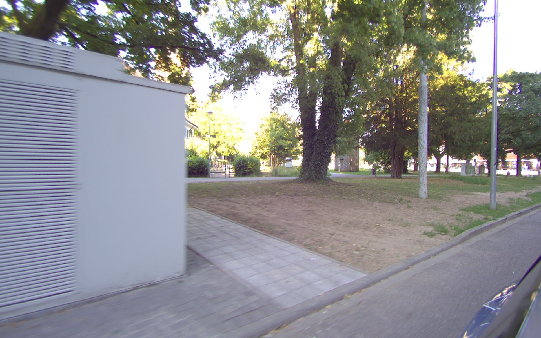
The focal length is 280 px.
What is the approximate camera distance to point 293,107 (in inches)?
530

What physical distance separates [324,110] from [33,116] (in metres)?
11.5

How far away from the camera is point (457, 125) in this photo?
18720 millimetres

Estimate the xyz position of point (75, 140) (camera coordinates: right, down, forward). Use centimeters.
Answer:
(-191, -24, 279)

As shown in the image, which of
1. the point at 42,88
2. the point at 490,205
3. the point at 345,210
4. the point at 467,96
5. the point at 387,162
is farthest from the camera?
the point at 387,162

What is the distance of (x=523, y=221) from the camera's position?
25.4 ft

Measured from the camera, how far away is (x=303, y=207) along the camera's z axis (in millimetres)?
8224

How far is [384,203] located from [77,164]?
8.80 m

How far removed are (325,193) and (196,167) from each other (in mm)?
13038

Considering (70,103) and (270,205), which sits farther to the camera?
(270,205)

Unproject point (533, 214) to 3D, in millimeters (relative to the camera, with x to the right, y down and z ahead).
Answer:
(8571, 1498, 8981)

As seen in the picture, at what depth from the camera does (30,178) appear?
2582 millimetres

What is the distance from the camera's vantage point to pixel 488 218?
7.20 m

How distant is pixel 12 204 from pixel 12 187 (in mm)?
151

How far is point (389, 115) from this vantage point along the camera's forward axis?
2363 centimetres

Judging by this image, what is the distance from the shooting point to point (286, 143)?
136ft

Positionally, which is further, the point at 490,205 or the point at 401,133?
the point at 401,133

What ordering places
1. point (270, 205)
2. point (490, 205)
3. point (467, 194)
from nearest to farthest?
point (270, 205), point (490, 205), point (467, 194)

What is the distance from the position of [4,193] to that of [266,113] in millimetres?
43431

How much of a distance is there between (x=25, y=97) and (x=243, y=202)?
674 cm

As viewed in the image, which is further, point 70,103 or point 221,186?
point 221,186

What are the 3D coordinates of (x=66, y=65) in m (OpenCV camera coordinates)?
(-1.94, -0.94, 2.71)

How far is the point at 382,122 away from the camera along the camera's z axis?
2512cm
